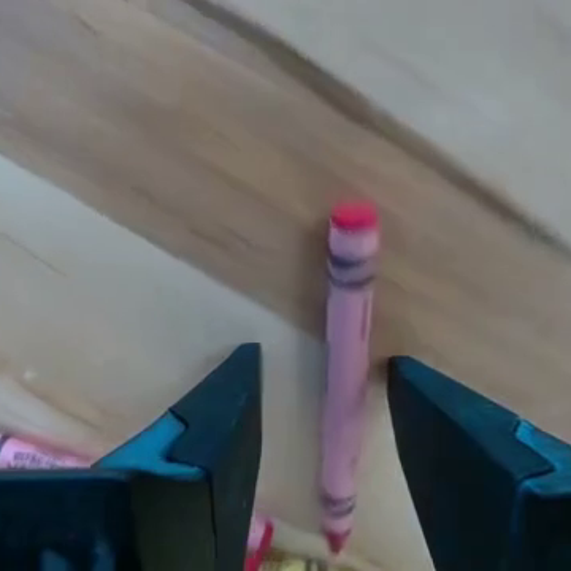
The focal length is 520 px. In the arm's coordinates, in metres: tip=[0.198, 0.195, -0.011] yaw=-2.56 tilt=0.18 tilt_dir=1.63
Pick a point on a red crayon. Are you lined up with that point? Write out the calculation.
Red crayon: pixel (343, 373)
Spot straight below the gripper: (338, 373)
Error right in the picture ≈ 0.001 m
Error up in the picture ≈ 0.004 m
Picture right, in the arm's axes = (cos(yaw), sin(yaw)) = (cos(-2.56), sin(-2.56)) = (-0.836, -0.549)
Picture up, in the arm's axes = (-sin(yaw), cos(yaw)) = (0.549, -0.836)
Move = error right × picture right + error up × picture up = 0.001 × (-0.836, -0.549) + 0.004 × (0.549, -0.836) = (0.001, -0.004) m
Goal = tip + move = (0.198, 0.195) + (0.001, -0.004) = (0.199, 0.191) m
Distance to move = √(0.001² + (-0.004)²) = 0.004 m
Lined up (within 0.02 m)? 0.004 < 0.02, so yes
